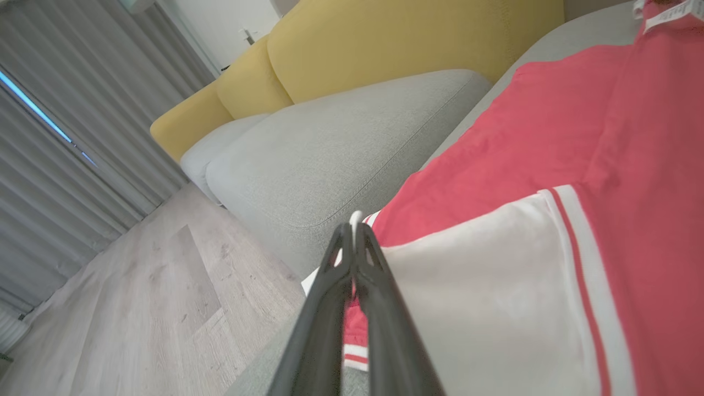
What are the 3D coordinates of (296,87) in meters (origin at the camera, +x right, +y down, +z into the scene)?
(-0.269, -0.591, 1.288)

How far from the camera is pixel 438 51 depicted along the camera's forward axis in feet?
2.175

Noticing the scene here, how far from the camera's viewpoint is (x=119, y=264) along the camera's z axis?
78.85 inches

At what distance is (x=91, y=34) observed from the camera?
91.21 inches

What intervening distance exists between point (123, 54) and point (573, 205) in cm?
363.9

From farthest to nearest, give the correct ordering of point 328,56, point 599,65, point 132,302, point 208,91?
point 208,91 → point 132,302 → point 328,56 → point 599,65

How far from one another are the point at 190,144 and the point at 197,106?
31.6cm

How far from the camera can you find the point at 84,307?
1.707 m

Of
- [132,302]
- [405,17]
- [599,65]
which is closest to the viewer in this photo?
[599,65]

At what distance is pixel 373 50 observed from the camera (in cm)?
80.5

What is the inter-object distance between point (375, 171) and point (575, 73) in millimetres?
281

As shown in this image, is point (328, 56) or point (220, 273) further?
point (220, 273)

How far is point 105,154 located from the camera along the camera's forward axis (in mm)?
2562

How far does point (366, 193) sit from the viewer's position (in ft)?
1.423

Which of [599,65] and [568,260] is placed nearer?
[568,260]

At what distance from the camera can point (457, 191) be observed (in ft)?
0.797

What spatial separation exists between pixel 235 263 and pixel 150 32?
2888 mm

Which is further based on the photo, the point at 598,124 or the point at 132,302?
the point at 132,302

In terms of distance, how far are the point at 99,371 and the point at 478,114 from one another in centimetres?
160.7

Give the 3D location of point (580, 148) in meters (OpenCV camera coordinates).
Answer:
(0.184, -0.049, 0.209)

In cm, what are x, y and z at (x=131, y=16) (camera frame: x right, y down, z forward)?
(-213.7, -187.2, 246.0)

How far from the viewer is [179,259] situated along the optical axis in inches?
58.77

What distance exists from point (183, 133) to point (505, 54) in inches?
92.95
